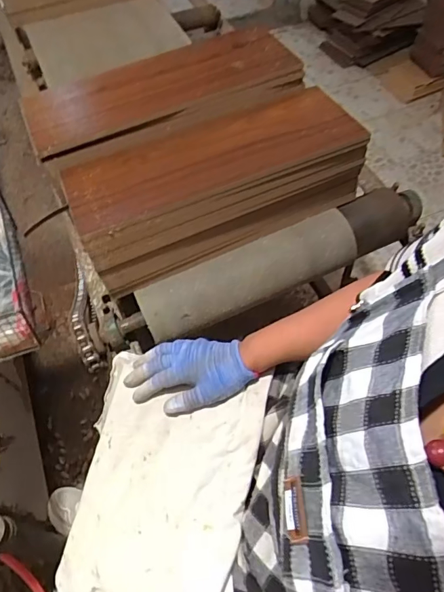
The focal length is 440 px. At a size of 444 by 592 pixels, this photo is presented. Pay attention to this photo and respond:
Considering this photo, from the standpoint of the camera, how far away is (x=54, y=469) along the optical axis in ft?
4.091

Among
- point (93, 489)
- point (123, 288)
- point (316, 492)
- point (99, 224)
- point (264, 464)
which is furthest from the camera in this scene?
point (123, 288)

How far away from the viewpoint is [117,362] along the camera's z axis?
0.636 meters

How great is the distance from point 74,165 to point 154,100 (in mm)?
179

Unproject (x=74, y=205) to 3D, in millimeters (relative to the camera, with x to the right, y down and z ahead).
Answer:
(-219, -134, 656)

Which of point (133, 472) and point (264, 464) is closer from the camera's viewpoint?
point (264, 464)

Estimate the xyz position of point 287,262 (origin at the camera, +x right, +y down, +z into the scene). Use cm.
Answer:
(11.0, -5.6, 74.2)

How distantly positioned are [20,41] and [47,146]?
1.007m

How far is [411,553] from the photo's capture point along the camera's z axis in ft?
0.779

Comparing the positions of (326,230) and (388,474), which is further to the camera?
(326,230)

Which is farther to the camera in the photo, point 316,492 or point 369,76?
point 369,76

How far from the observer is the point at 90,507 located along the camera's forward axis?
0.528 metres

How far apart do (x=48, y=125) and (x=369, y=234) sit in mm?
586

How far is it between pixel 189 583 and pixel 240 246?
1.621 feet

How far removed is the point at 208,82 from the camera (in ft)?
2.502

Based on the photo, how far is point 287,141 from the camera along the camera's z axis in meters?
0.704

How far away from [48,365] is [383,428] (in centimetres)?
141.0

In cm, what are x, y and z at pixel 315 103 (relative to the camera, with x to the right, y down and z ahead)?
(16.0, -33.0, 75.1)

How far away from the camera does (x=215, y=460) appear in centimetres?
53.4

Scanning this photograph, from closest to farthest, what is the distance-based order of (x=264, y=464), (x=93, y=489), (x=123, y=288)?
(x=264, y=464) < (x=93, y=489) < (x=123, y=288)

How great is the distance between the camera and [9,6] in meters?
1.290

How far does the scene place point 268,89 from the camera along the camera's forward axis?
0.768m
